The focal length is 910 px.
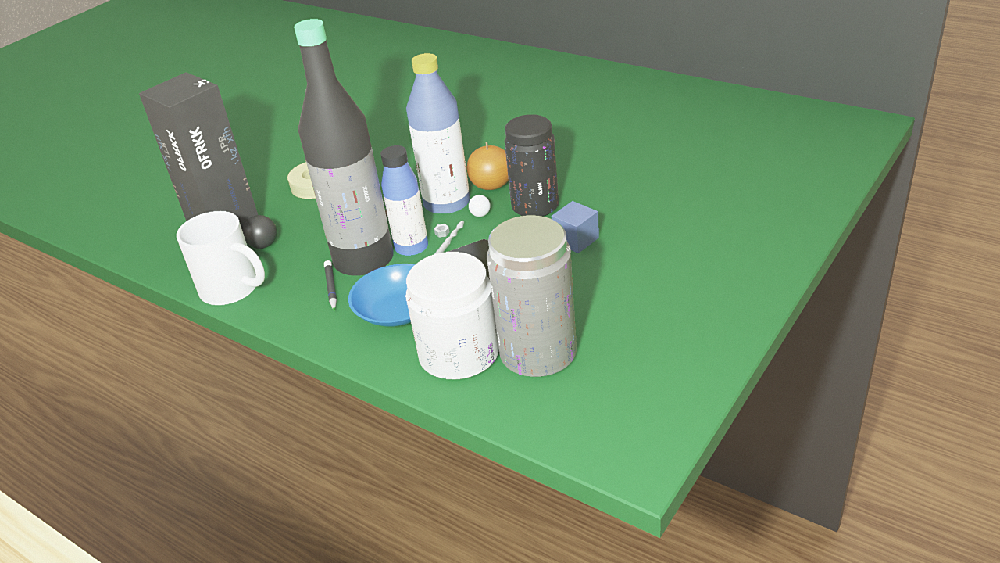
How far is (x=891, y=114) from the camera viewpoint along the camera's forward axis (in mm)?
1283

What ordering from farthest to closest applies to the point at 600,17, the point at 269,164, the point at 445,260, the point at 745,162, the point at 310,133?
the point at 600,17 > the point at 269,164 > the point at 745,162 > the point at 310,133 > the point at 445,260

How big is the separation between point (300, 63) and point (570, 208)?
742 mm

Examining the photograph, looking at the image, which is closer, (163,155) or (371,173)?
(371,173)

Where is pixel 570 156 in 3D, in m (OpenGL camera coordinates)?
(0.099, 0.174, -1.278)

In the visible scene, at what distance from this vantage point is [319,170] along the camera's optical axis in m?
1.02

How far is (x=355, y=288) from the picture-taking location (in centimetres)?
104.4

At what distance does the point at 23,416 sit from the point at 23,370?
19.3 cm

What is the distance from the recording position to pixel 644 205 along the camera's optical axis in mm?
1165

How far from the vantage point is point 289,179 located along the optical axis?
1.27 meters

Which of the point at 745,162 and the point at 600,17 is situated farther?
the point at 600,17

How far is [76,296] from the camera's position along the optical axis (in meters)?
2.73

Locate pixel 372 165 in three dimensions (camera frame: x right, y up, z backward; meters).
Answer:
(-0.146, 0.133, -1.045)

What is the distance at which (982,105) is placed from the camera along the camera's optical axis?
3.09 metres

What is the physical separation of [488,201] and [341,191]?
0.708ft

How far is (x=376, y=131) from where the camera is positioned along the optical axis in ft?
4.57

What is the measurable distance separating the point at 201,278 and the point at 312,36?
0.32 m
